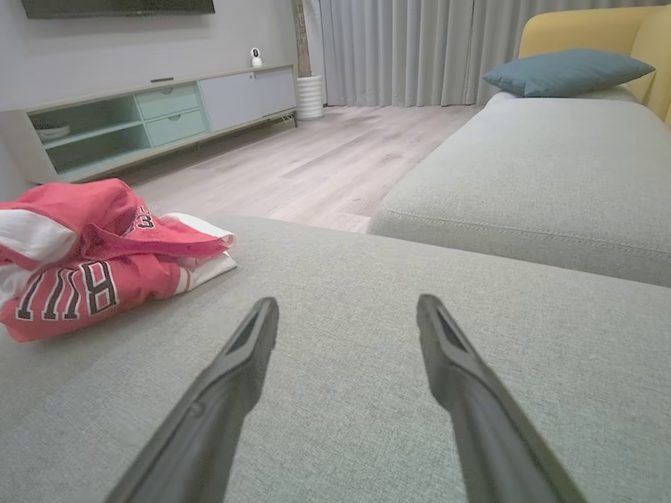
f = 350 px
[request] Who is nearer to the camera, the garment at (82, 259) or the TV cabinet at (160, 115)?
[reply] The garment is closer.
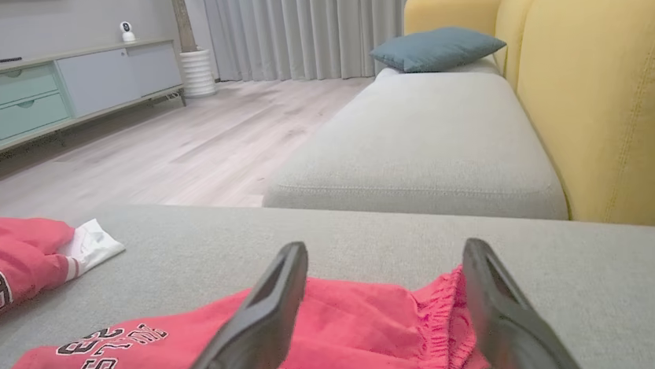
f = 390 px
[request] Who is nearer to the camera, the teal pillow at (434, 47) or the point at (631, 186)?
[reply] The point at (631, 186) is closer.
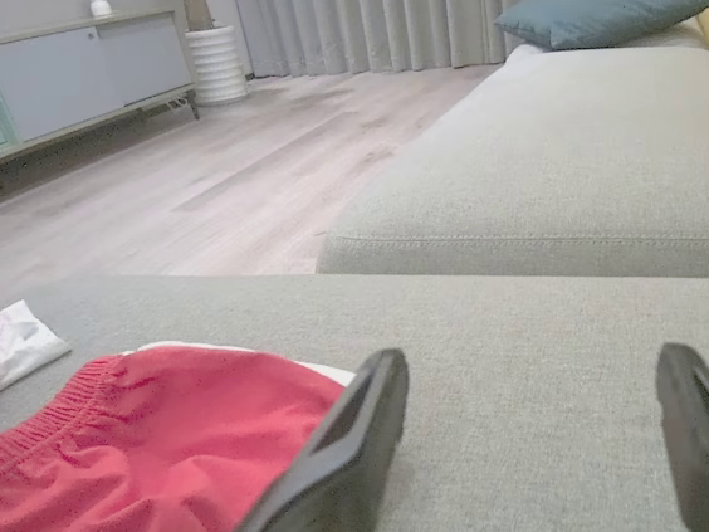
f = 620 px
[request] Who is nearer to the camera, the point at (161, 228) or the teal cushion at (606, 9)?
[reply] The teal cushion at (606, 9) is closer.
